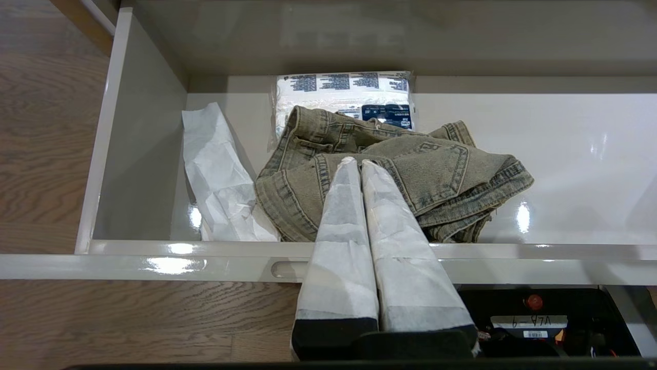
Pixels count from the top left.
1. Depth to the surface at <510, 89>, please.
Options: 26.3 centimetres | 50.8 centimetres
50.8 centimetres
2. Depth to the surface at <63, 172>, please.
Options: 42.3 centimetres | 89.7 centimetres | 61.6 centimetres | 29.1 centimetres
89.7 centimetres
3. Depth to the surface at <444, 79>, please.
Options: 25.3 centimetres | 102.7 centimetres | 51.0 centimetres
51.0 centimetres
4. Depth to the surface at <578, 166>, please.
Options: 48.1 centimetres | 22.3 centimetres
48.1 centimetres
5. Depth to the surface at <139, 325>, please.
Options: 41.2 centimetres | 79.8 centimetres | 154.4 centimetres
79.8 centimetres
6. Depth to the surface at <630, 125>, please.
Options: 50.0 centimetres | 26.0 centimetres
50.0 centimetres
